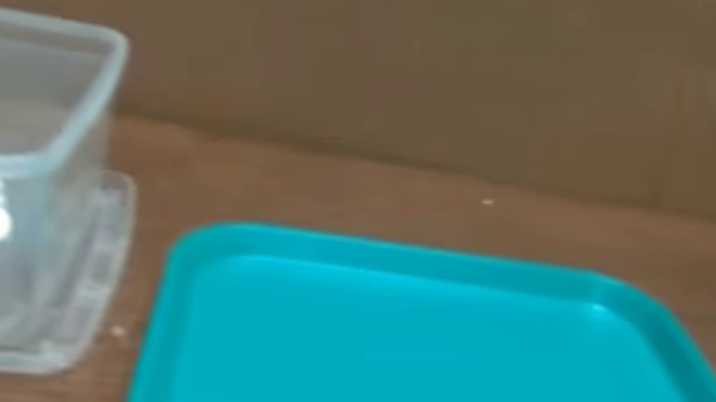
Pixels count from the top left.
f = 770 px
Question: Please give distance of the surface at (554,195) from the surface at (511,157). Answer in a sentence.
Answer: The straight-line distance between the surface at (554,195) and the surface at (511,157) is 0.050 m.

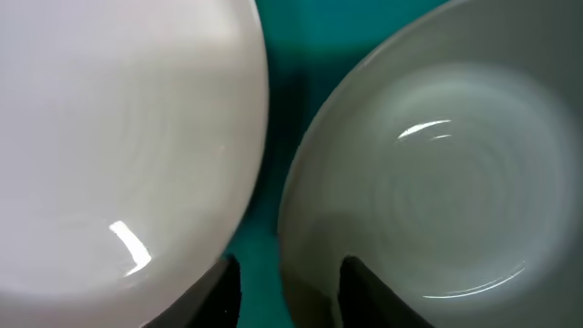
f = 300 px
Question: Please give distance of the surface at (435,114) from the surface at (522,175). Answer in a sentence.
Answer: The straight-line distance between the surface at (435,114) and the surface at (522,175) is 0.040 m.

